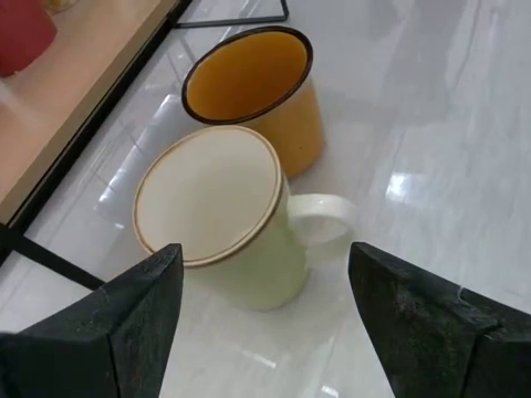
Depth-wise, along the approach, the cream mug at (209, 199) lies in front of the fingers by 100 millimeters.
To grasp the cream mug at (209, 199), the jaws have to slide left.
Along the tool axis, the amber mug at (253, 83) sits beyond the tool tip by 271 millimeters.
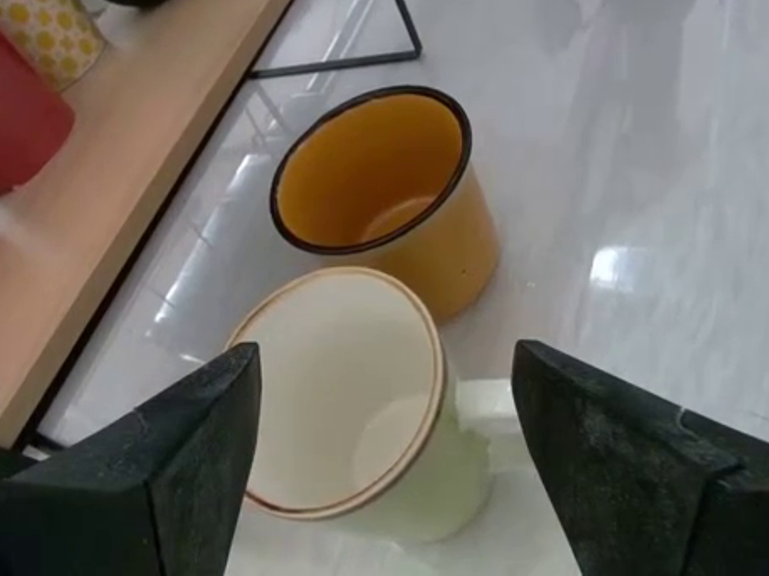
Depth-wise, along the approach, the amber mug at (380, 192) lies in front of the fingers by 256 millimeters.
Along the tool axis, the cream mug at (355, 393) sits beyond the tool tip by 72 millimeters.
